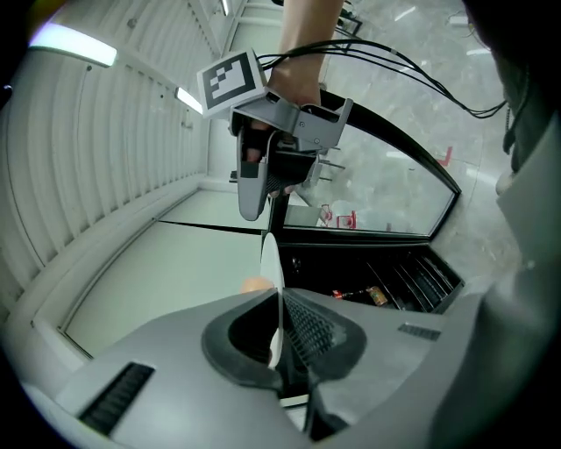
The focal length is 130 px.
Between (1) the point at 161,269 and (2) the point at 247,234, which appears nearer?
(1) the point at 161,269

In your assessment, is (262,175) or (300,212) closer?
(262,175)

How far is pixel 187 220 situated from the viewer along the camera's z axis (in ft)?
5.852

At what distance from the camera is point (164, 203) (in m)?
1.818

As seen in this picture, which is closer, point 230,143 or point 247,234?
point 247,234

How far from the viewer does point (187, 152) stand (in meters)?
2.635

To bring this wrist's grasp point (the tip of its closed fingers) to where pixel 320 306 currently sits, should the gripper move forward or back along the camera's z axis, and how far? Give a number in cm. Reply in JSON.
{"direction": "back", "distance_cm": 3.7}

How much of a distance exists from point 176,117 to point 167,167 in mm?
1090

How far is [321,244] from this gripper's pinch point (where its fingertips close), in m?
0.344

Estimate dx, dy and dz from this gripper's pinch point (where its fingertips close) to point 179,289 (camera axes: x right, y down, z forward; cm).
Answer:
(-82.7, 48.4, 74.3)

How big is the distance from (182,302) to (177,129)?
126.60 inches

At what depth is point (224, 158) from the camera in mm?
3602

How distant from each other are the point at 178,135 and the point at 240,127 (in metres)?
3.447

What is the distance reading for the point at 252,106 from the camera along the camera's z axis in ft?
0.310

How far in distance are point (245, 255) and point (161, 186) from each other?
2.263m

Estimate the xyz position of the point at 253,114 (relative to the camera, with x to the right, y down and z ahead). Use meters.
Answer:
(-0.024, -0.098, 0.098)

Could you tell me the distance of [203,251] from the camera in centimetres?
131.3

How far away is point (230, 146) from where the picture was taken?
3480 millimetres

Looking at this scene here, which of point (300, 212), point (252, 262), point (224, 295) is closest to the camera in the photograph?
point (300, 212)

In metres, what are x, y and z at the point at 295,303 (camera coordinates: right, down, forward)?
(0.011, 0.058, 0.086)

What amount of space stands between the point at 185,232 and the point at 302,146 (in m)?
1.903

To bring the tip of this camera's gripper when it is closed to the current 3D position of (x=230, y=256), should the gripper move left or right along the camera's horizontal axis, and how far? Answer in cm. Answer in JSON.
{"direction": "left", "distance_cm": 54.0}

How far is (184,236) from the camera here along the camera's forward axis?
1.464 metres

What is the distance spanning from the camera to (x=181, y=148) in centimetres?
234.9

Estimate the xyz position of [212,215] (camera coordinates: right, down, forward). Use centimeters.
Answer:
(-111.6, -13.8, 203.8)

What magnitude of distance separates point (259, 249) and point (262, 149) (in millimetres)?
1455

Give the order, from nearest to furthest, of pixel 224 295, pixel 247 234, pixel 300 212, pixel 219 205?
pixel 300 212 < pixel 224 295 < pixel 247 234 < pixel 219 205
